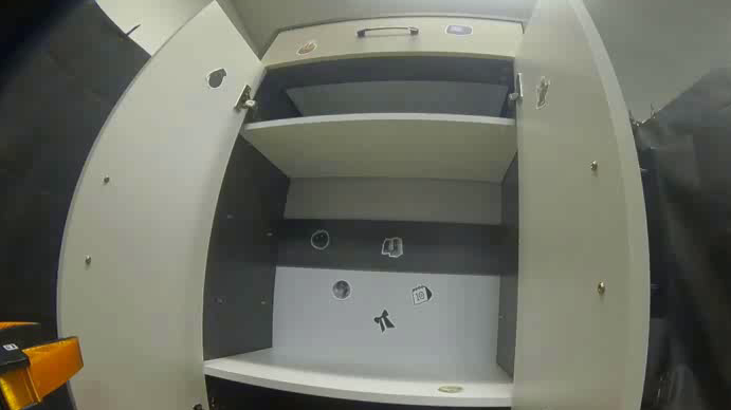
[request] 2000 millimetres: is pixel x=435, y=268 farther than that from the camera? (Y/N)
[reply] N
[request] Depth reading at pixel x=456, y=280? No need to be exact. Don't use digits.
[reply] six hundred sixty millimetres
[request] Give me the range from the camera to pixel x=177, y=277. No need to be exact. Don't use digits.
[reply] four hundred twenty-six millimetres
[request] What's the camera's distance to pixel x=697, y=292? No need to be exact. Don't use digits.
[reply] five hundred ninety-six millimetres
[request] Estimate how far pixel x=188, y=199 lies from pixel x=358, y=272 in the physical scene. No need to be exact. Don't use digits.
[reply] three hundred ninety-six millimetres
[request] What depth does the camera see pixel x=358, y=272 at? No need to be exact. Don't use digits.
[reply] seven hundred six millimetres
